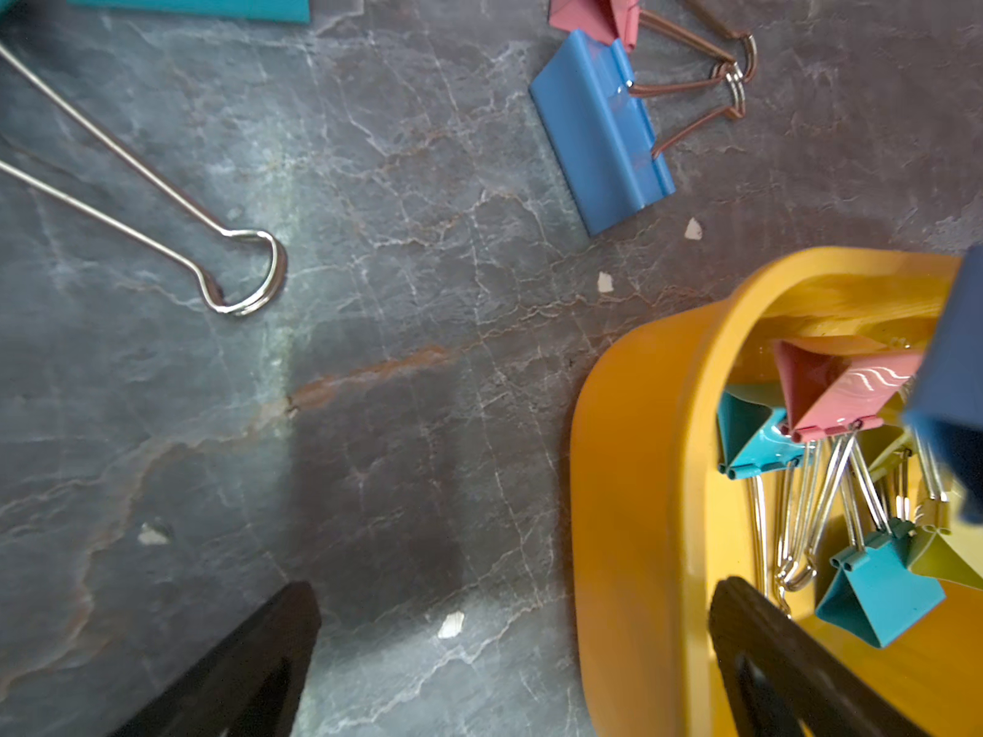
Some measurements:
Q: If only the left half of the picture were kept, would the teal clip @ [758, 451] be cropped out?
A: yes
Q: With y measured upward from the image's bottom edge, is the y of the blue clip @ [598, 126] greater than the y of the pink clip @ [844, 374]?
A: yes
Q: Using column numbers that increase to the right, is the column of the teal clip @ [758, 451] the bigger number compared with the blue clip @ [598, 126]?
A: yes
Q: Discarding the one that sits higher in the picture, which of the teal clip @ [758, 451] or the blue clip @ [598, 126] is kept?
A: the teal clip
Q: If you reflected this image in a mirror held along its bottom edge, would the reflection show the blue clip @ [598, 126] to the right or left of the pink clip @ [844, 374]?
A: left
